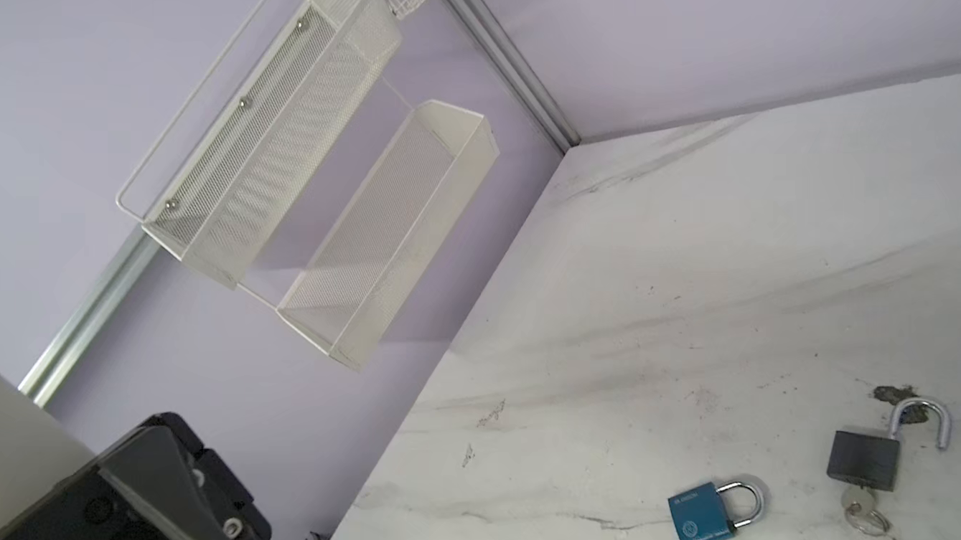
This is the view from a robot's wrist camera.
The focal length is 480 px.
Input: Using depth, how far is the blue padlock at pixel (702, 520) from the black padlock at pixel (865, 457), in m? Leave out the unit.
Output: 0.10
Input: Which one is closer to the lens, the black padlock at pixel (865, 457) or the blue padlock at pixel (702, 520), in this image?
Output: black padlock
